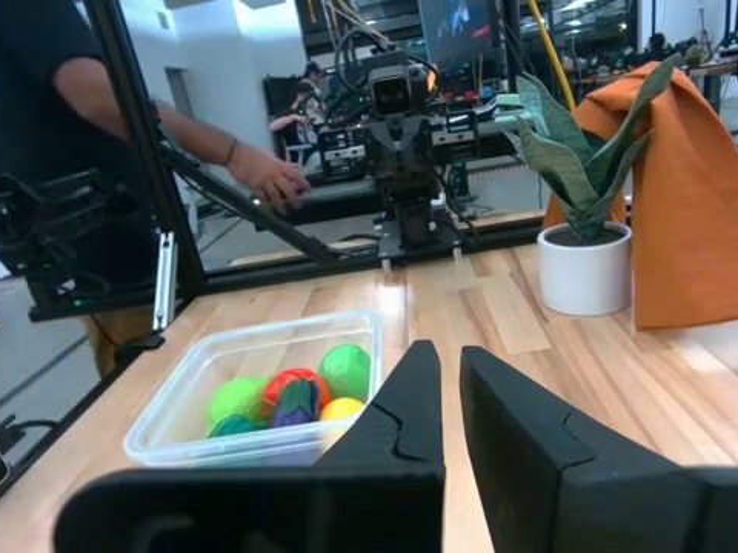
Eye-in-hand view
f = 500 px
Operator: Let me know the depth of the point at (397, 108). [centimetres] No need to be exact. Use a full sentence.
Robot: Looking through the camera, the point at (397, 108) is about 58 cm away.
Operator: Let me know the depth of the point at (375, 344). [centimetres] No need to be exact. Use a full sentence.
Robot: Looking through the camera, the point at (375, 344) is about 40 cm away.
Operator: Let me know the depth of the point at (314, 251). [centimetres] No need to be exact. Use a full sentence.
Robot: Looking through the camera, the point at (314, 251) is about 78 cm away.
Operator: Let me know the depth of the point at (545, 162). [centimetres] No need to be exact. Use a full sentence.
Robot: Looking through the camera, the point at (545, 162) is about 46 cm away.
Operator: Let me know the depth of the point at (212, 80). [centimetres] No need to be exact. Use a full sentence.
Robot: Looking through the camera, the point at (212, 80) is about 481 cm away.
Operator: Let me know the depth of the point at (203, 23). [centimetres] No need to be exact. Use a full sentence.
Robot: Looking through the camera, the point at (203, 23) is about 466 cm away.
